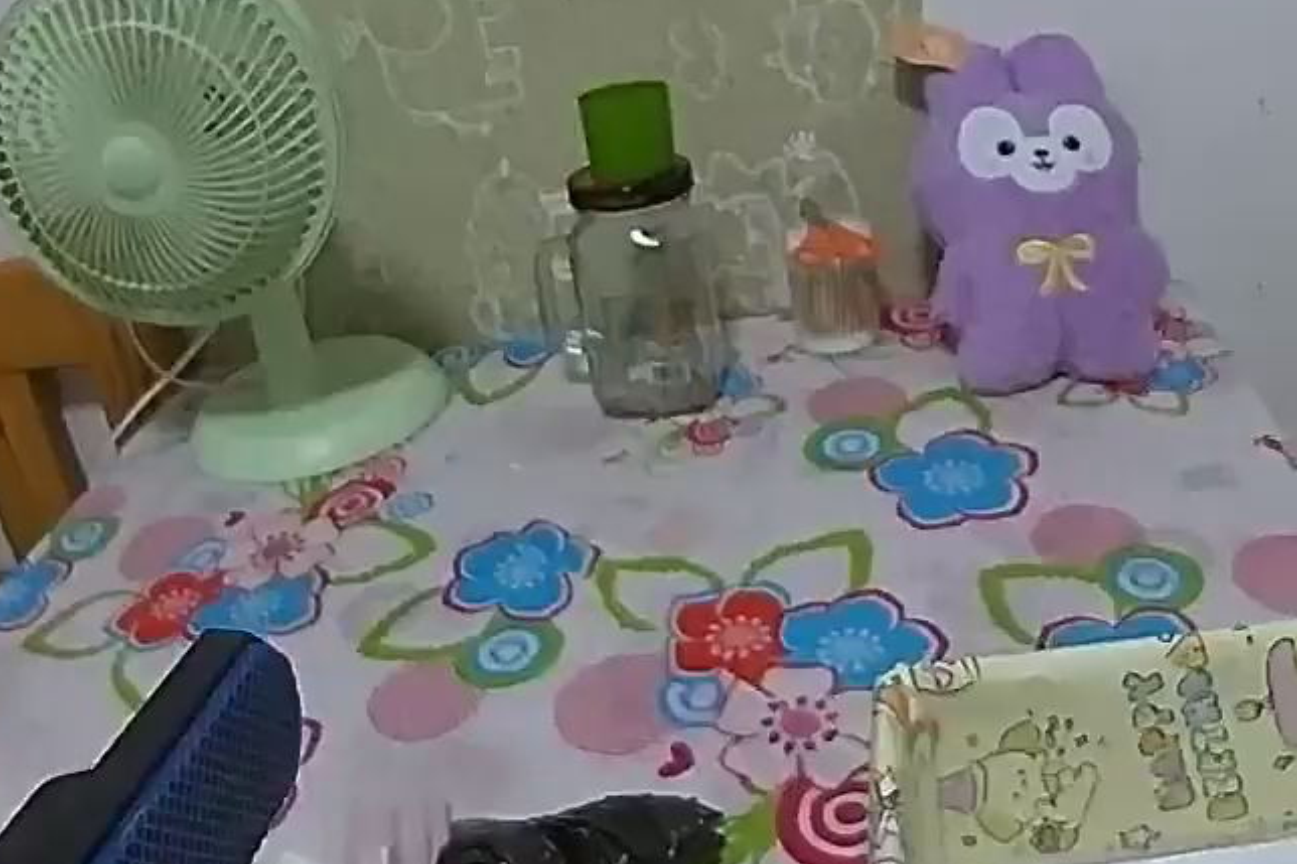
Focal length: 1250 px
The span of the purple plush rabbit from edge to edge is 122 millimetres.
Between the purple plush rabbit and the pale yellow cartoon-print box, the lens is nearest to the pale yellow cartoon-print box.
